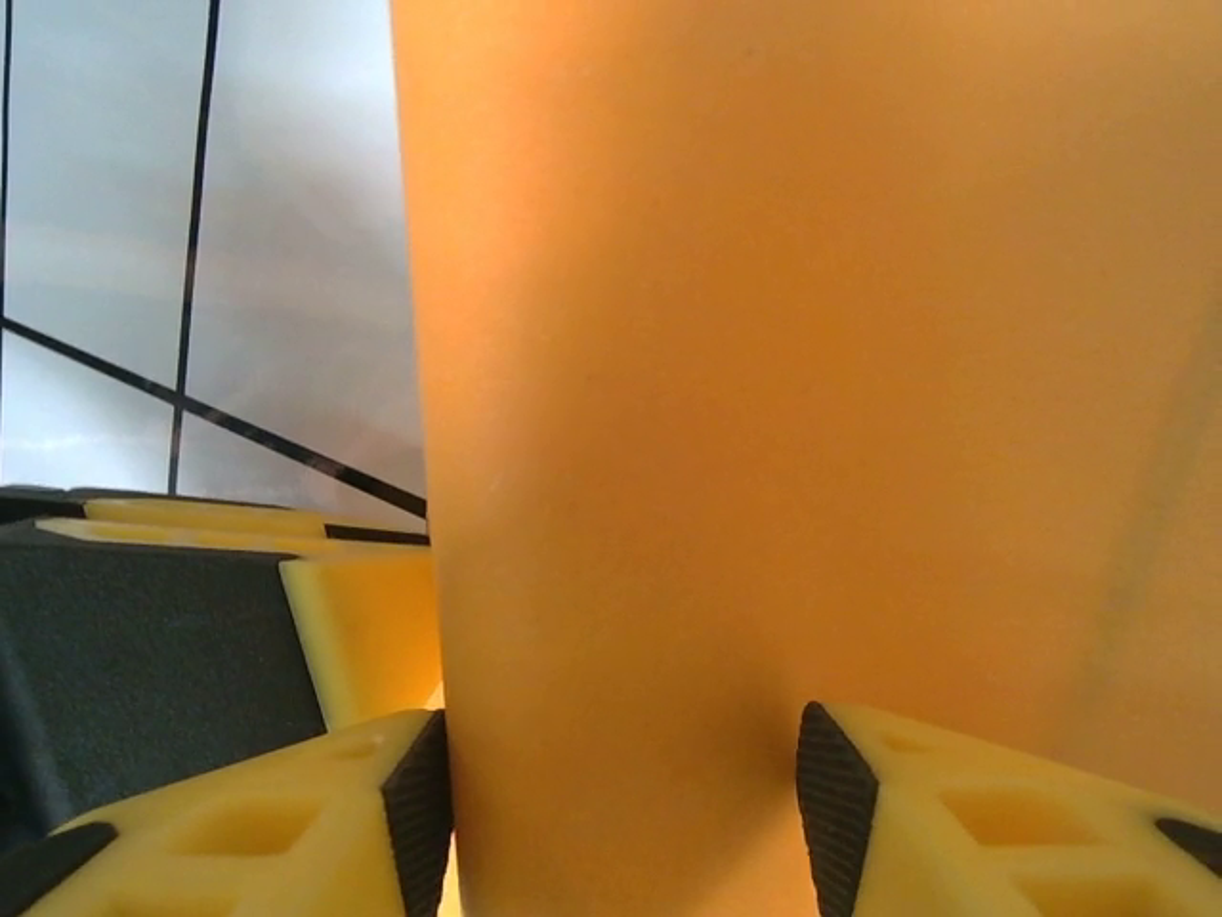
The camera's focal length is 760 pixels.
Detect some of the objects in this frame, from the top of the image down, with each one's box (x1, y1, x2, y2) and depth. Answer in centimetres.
orange box: [393, 0, 1222, 917]; 8.9 cm
yellow foam block: [84, 499, 325, 539]; 13.4 cm
yellow foam block: [36, 518, 348, 554]; 10.4 cm
black foam block: [0, 522, 325, 833]; 9.1 cm
yellow foam block: [283, 548, 441, 730]; 10.4 cm

